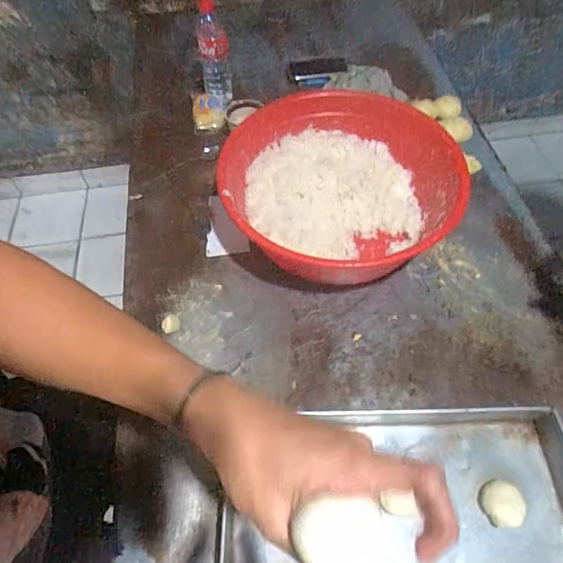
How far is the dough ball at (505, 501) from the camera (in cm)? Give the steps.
Opposite edges: (501, 479), (501, 528)
True span ≈ 6.6 cm
Span in pixels = 528 - 479 = 49 px
Focal length ≈ 430 px
Distance = focal length · true span / span in pixels = 430 · 6.6 / 49 = 57.9 cm
